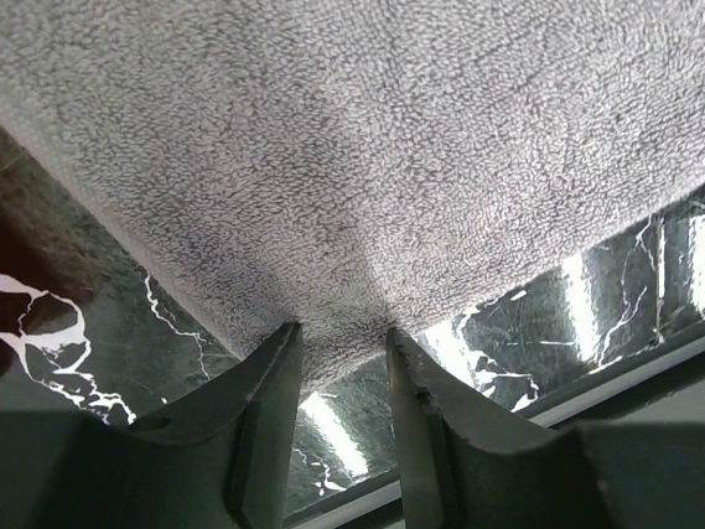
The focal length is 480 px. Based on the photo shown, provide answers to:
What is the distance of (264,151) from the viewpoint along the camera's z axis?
0.382 ft

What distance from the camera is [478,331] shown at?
18.7cm

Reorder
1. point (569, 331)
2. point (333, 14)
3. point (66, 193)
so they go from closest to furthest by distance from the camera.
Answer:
point (333, 14)
point (66, 193)
point (569, 331)

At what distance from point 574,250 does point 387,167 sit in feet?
0.219

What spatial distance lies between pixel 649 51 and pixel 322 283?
10.2cm

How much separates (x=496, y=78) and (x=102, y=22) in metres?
0.088

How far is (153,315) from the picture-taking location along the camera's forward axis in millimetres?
150

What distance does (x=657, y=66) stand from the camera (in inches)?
4.81

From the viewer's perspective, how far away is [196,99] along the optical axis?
109mm

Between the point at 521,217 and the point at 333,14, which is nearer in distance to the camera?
the point at 333,14

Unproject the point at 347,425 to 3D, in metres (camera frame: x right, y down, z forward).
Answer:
(-0.002, 0.066, 0.195)

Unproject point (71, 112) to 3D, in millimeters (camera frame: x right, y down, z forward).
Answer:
(-60, -33, 103)

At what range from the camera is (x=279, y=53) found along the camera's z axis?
0.107 meters

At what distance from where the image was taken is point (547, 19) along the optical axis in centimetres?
11.3

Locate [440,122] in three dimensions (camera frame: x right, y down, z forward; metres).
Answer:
(0.022, -0.035, 0.122)

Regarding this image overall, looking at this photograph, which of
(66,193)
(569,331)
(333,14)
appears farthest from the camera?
(569,331)

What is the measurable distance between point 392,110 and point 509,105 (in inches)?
1.19

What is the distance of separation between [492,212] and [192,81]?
8.4cm

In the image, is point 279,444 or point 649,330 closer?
point 279,444

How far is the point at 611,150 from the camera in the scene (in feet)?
0.434

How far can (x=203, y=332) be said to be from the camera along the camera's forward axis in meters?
0.157

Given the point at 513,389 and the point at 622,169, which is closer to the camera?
the point at 622,169

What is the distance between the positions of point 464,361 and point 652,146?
0.100 meters
